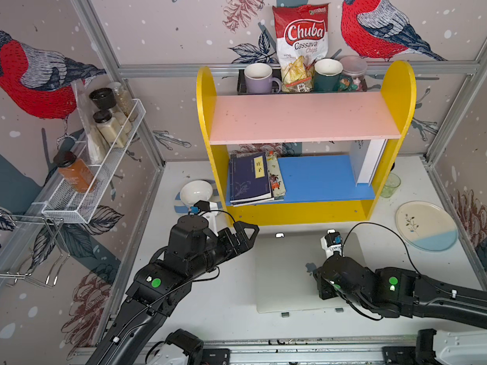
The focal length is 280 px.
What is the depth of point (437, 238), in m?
0.979
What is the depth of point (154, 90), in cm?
101.8
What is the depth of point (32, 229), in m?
0.604
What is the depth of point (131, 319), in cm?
44.4
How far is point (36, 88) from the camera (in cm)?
67.8
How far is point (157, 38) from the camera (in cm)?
89.4
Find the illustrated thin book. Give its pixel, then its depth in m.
(277, 186), 0.942 m
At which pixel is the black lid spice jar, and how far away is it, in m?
(101, 98), 0.781 m
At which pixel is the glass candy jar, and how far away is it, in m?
(354, 67), 0.858 m
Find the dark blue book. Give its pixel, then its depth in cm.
(249, 182), 92.9 cm
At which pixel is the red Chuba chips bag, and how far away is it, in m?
(301, 31), 0.794 m
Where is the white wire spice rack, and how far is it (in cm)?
(33, 246), 66.2 cm
